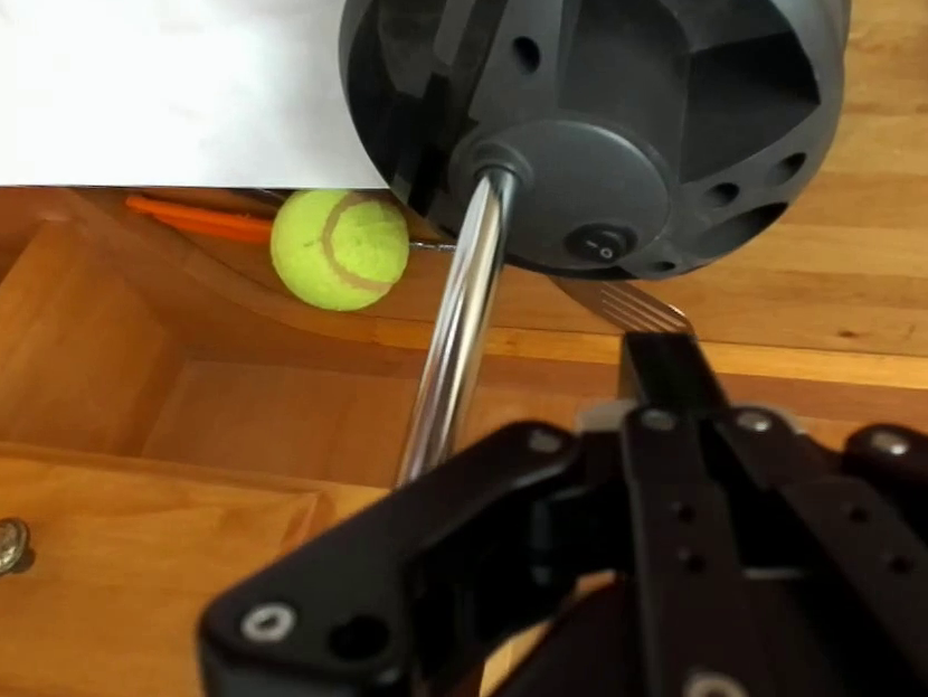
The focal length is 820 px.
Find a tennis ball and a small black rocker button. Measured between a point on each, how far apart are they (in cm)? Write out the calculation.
Tennis ball: pixel (339, 251), depth ≈ 35.7 cm
Small black rocker button: pixel (600, 244), depth ≈ 25.6 cm
Gap in the image plane ≈ 10.2 cm
Depth gap = 35.7 − 25.6 = 10.1 cm
Distance = √(gap in the image plane² + depth gap²) = √(10.2² + 10.1²) = 14.4 cm
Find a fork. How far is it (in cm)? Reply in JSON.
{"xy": [625, 307], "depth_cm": 40.6}
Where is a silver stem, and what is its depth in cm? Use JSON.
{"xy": [461, 328], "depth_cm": 20.6}
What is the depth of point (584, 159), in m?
0.23
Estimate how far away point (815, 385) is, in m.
0.43
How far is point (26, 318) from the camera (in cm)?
42.3
